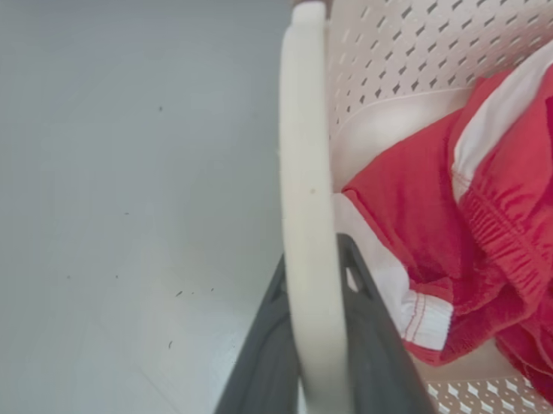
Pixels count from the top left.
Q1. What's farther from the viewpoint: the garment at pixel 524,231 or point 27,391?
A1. point 27,391

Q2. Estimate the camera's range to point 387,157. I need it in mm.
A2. 193 millimetres

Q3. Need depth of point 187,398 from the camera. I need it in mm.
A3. 229 millimetres

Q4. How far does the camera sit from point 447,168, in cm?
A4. 18.1 centimetres

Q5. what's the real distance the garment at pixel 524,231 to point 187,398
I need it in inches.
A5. 8.1 inches

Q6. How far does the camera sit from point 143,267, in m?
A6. 0.235 metres

